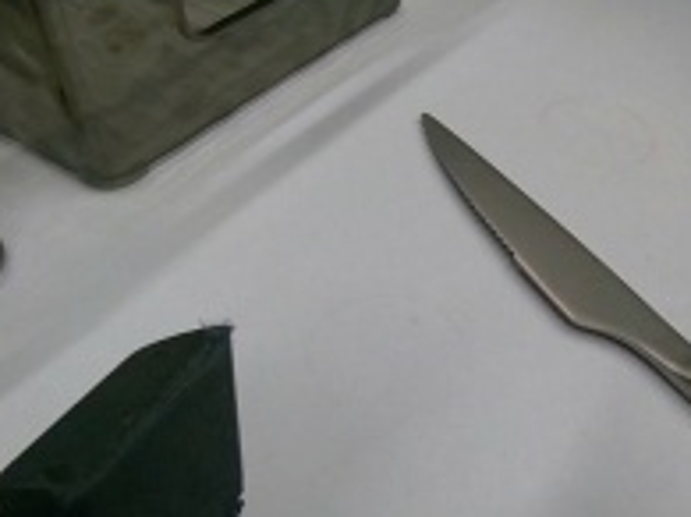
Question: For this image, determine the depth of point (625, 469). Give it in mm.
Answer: around 162 millimetres

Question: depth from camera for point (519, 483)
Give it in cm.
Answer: around 16.1 centimetres

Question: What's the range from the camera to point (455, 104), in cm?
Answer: around 26.4 centimetres

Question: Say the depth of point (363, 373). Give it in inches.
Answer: around 7.2 inches

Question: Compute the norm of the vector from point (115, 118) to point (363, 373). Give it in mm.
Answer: around 96 millimetres

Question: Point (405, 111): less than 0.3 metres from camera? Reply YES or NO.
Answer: YES

